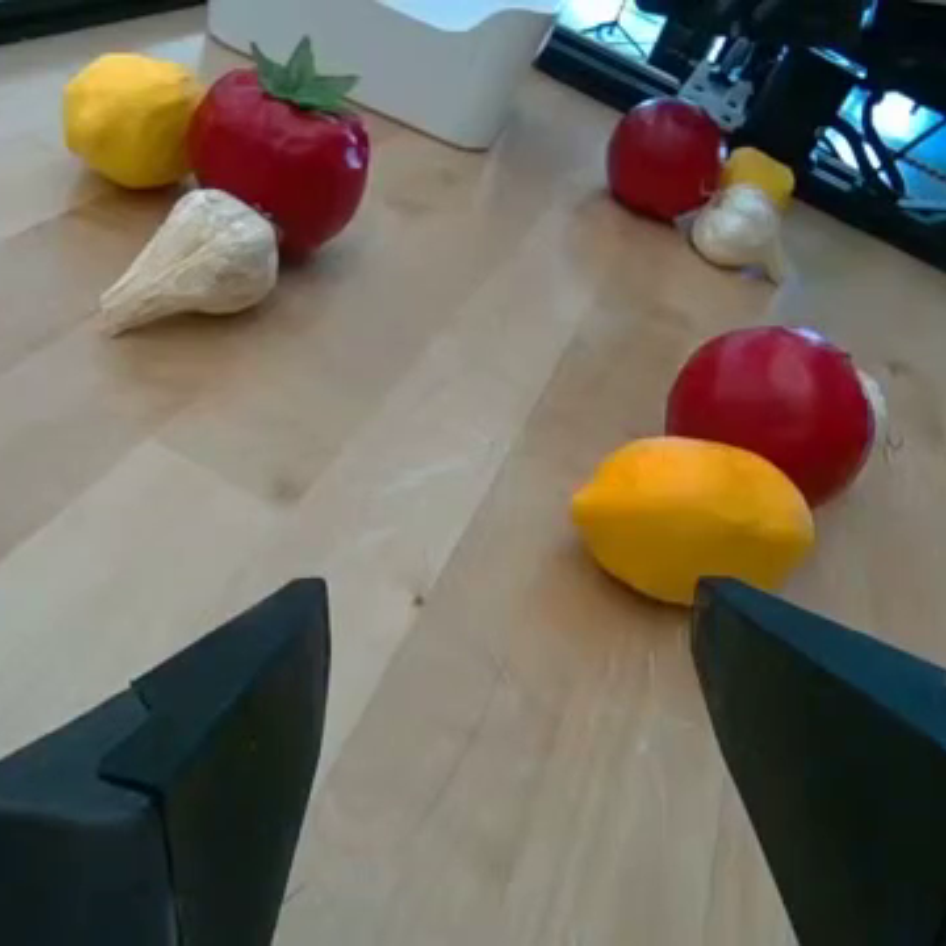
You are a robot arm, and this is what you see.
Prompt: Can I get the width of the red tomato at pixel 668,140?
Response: 6.5 centimeters

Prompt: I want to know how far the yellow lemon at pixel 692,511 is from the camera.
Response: 24.1 centimeters

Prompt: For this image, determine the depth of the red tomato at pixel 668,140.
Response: 48.2 centimeters

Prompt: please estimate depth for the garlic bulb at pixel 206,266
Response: 27.6 centimeters

